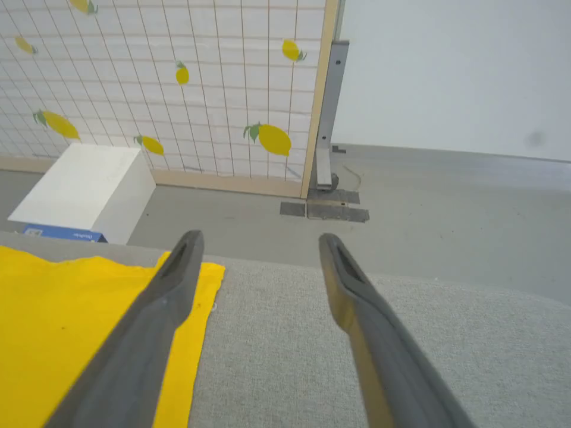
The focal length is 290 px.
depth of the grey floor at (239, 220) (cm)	81.7
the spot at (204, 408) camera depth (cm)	22.7
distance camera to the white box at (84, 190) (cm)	66.4
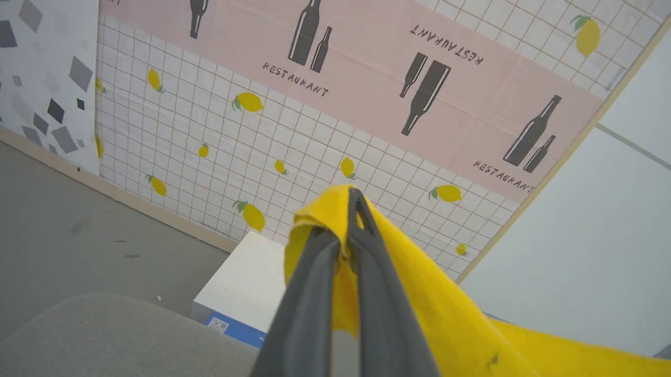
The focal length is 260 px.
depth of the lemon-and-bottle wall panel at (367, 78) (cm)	61.1
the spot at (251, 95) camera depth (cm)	66.7
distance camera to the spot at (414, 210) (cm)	73.0
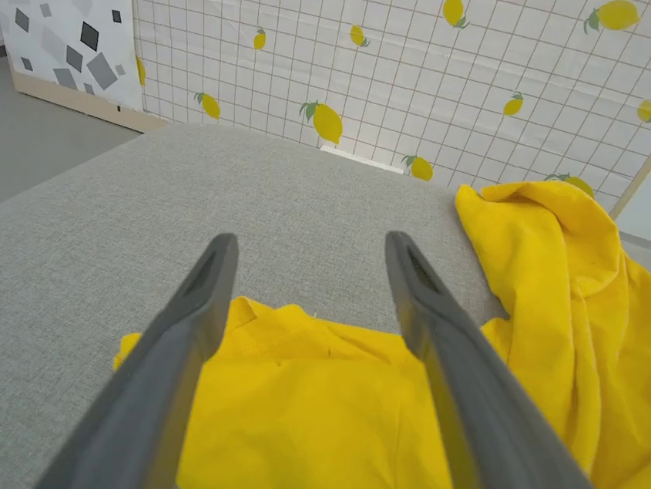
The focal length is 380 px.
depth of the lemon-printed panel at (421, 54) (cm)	78.4
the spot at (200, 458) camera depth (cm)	15.2
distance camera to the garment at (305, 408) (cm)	16.2
